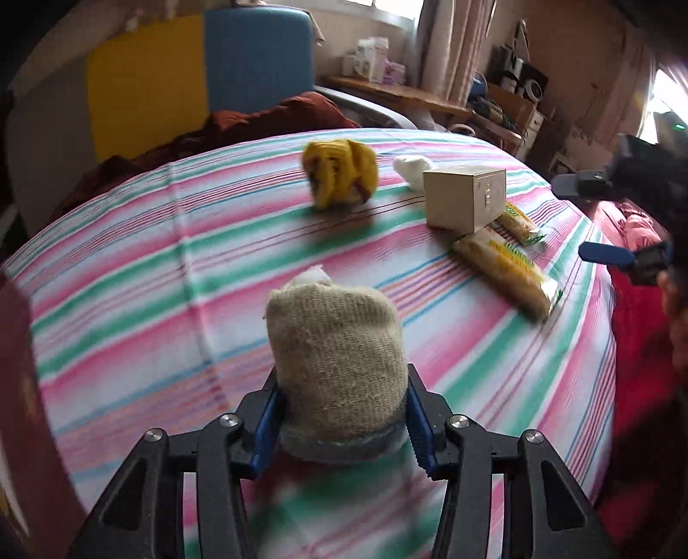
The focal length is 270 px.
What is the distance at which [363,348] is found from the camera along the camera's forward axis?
92mm

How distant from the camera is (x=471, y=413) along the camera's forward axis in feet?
0.406

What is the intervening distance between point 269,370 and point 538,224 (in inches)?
14.88

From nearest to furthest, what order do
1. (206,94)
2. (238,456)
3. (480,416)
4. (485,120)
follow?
(238,456) → (480,416) → (206,94) → (485,120)

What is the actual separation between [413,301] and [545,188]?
54.9 cm

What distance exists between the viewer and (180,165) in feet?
0.834

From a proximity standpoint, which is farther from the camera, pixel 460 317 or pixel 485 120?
pixel 485 120

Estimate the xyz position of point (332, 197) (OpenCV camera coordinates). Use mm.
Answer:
(-8, -85, 206)

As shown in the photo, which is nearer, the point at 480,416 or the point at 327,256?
the point at 480,416

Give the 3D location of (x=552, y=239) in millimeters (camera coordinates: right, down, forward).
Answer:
(284, -84, 266)

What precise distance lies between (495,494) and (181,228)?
0.930ft

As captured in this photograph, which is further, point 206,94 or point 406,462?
point 206,94

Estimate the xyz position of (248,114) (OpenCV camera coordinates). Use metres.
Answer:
(-0.295, -0.589, 0.641)

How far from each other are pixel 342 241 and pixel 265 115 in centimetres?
37.6

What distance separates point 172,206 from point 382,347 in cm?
23.1

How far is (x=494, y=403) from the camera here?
128 mm

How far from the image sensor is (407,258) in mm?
194

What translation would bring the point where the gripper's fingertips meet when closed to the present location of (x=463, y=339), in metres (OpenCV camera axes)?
(0.078, -0.010, 0.024)

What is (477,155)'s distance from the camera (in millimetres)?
429

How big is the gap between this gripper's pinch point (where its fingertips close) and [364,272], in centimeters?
7.4

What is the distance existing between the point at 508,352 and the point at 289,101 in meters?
0.495

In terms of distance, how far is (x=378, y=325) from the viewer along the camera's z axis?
0.318 ft

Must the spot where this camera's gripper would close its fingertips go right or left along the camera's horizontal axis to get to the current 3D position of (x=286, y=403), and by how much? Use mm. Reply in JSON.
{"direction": "left", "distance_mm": 21}

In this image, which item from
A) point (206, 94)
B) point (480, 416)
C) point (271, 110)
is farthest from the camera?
point (206, 94)

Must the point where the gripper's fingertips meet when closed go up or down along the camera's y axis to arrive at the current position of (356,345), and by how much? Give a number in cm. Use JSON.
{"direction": "up", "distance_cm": 1.9}

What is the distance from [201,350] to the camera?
0.127 m

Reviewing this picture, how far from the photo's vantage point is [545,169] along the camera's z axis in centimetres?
165.6
